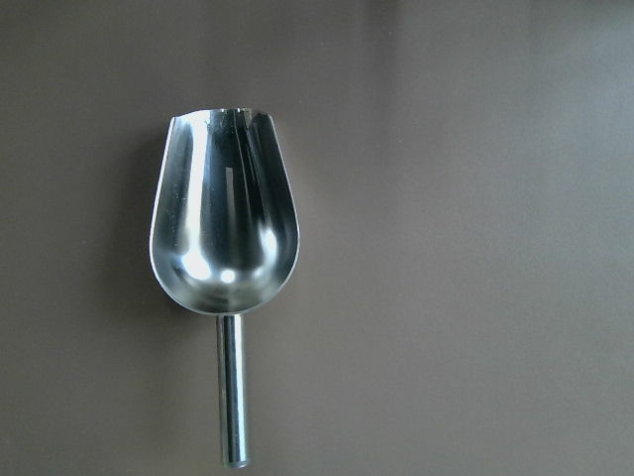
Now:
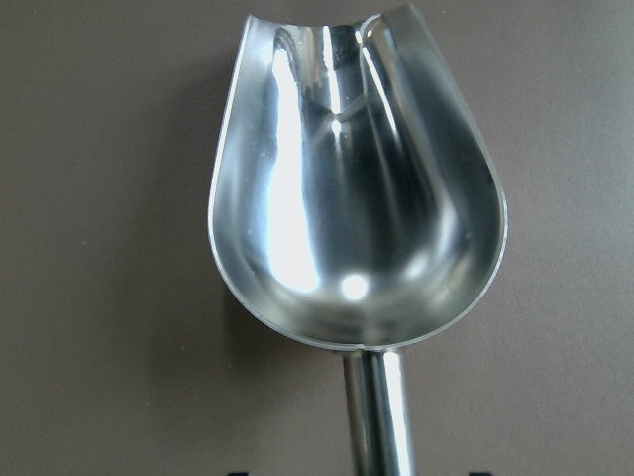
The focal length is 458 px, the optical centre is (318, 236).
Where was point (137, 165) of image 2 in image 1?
[110, 193]
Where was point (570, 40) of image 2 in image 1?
[380, 120]
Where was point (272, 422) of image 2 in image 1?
[191, 341]
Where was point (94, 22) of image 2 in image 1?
[76, 94]
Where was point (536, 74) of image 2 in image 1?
[356, 143]
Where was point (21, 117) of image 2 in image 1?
[35, 159]
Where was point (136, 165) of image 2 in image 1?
[109, 193]
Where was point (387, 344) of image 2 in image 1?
[237, 312]
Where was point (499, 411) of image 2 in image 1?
[312, 338]
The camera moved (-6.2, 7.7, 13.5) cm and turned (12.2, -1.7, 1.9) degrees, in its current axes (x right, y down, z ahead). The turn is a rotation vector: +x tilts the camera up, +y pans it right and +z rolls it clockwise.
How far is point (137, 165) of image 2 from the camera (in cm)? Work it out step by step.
Same point in image 1: (110, 193)
Lens distortion: small
Without the rotation = (110, 193) rotated by (-12.2, 1.7, -1.9) degrees = (126, 297)
Parallax in y = 297 - 165 = 132 px
Pixels from centre = 297 - 236 = 61 px
Depth = (focal length · move down - pixels from centre · move ahead) / parallax = (458 · 7.7 - 61 · 13.5) / 132 = (3526.6 - 823.5) / 132 = 2703.1 / 132 = 20.5 cm
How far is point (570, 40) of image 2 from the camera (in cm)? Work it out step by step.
Same point in image 1: (380, 120)
Lens distortion: small
Without the rotation = (380, 120) rotated by (-12.2, 1.7, -1.9) degrees = (390, 217)
Parallax in x = 390 - 570 = -180 px
Pixels from centre = 390 - 318 = 72 px
Depth = (focal length · move right - pixels from centre · move ahead) / parallax = (458 · (-6.2) - 72 · 13.5) / (-180) = (-2839.6 - 972) / (-180) = -3811.6 / (-180) = 21.2 cm
